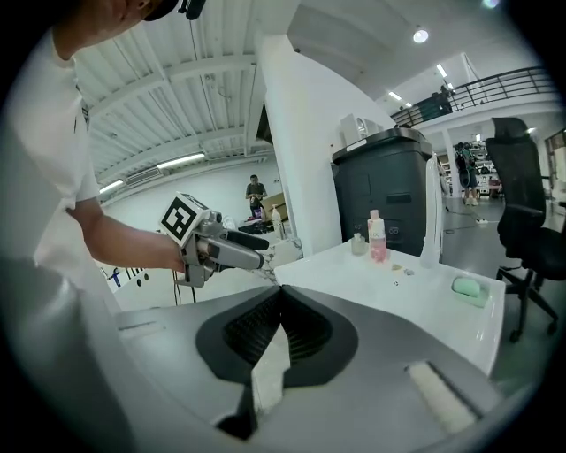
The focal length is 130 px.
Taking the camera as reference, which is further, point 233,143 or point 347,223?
point 233,143

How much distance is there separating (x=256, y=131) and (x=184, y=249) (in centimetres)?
314.9

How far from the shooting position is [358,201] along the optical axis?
739mm

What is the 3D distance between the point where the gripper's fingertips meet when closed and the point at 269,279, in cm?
90.7

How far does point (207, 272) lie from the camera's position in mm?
208

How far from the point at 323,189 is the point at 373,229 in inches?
16.66

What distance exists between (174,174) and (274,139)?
388.3 cm

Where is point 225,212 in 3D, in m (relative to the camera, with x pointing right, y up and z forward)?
(-1.848, 0.344, 4.038)

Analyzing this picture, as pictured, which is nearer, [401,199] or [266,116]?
[401,199]

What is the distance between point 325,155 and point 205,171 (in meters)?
4.27

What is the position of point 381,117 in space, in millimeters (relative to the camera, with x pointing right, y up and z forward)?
(2046, 2233, 1974)

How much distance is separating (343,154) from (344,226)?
0.48 meters

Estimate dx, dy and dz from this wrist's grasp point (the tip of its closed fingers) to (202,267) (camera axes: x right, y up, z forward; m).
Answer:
(-0.132, -0.022, 0.093)

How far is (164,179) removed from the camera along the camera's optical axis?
336.5cm

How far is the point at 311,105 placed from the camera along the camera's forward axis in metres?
0.71

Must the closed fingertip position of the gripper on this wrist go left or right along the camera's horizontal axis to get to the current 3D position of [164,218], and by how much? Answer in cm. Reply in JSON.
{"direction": "left", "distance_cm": 18.5}

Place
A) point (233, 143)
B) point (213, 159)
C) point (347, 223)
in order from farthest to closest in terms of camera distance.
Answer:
point (213, 159)
point (233, 143)
point (347, 223)

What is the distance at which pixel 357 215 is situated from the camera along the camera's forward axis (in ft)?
2.51

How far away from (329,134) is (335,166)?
4.422 ft

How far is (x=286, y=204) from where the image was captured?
1.77 meters

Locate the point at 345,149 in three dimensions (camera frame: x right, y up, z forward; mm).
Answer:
(343, 413, 655)

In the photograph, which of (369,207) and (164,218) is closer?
(164,218)

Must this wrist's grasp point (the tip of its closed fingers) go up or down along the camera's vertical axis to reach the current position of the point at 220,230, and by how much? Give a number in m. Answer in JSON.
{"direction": "up", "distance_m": 0.040}

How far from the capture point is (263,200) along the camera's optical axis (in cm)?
228.0

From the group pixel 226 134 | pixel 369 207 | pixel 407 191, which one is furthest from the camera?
pixel 226 134

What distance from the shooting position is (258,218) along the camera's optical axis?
261.9cm

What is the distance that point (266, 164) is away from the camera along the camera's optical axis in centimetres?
419.1
